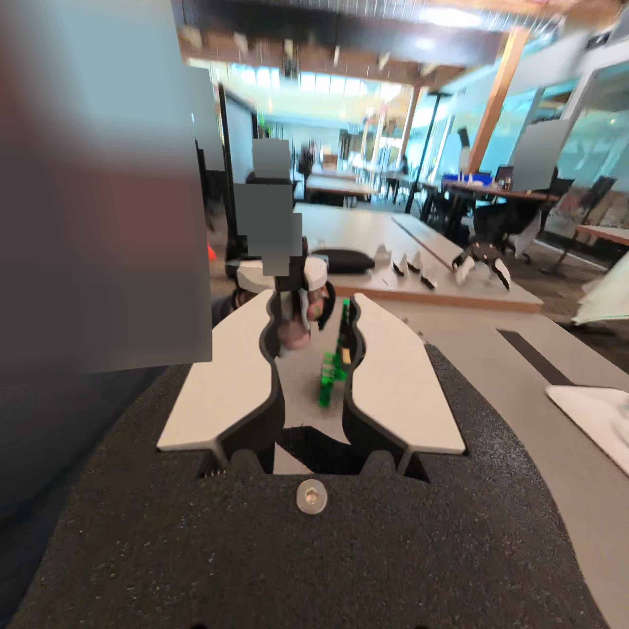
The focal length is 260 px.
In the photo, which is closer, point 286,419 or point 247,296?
point 247,296

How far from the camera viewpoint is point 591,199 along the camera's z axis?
278.8 cm

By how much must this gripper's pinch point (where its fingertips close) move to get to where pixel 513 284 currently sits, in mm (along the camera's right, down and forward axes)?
(604, -81, 659)

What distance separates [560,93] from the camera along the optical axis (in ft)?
15.065

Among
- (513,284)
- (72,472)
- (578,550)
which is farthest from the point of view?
(513,284)

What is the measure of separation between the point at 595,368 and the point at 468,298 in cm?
27.3

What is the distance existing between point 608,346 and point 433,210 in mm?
3487

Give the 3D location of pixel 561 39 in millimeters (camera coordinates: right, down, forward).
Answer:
(4017, -4470, 4294)

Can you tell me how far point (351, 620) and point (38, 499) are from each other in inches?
11.72

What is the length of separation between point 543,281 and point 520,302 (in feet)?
9.739

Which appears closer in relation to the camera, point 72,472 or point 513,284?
point 72,472

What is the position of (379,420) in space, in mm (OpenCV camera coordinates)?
(17, 27, 67)

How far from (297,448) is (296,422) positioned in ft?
0.123

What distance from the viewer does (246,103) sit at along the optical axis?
728 millimetres

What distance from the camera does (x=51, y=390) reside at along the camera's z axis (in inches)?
8.28

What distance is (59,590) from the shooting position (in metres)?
0.042

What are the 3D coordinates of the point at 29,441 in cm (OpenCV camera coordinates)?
(-21.3, 9.5, 19.8)

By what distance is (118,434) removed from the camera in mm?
64

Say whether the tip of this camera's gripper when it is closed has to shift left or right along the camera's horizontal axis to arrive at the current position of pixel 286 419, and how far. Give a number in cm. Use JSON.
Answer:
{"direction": "left", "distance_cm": 3.9}

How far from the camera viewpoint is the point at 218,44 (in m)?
4.928

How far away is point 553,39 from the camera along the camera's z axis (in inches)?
142.73

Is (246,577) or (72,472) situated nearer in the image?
(246,577)

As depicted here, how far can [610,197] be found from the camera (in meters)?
3.707

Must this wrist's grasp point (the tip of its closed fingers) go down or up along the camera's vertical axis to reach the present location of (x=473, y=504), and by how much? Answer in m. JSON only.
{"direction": "down", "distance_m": 0.047}

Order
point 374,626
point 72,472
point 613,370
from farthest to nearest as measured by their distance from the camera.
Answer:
point 613,370, point 72,472, point 374,626

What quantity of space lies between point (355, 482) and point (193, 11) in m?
5.915

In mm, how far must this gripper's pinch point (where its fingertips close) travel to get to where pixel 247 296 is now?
123
